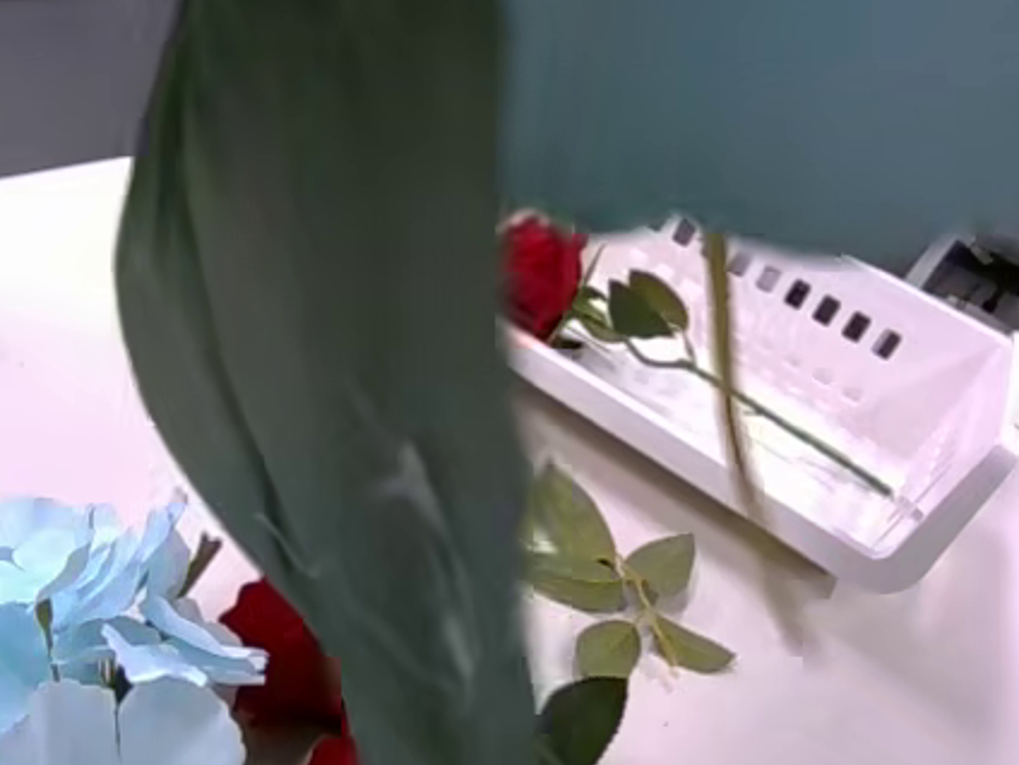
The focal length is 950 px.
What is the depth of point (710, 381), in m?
0.677
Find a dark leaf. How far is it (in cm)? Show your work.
Location: (577, 725)
Endpoints: (554, 757), (606, 679)
Size in the image = sqrt((606 - 554)^2 + (757 - 679)^2) = 94 px
Physical size ≈ 3.1 cm
Depth = focal length * physical size / size in the image = 950 * 3.1 / 94 = 31.3 cm
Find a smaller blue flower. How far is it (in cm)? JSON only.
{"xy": [179, 638], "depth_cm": 22.1}
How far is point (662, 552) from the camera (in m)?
0.492
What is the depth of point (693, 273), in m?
0.754
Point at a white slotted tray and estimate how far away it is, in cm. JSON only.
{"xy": [938, 410], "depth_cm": 67.4}
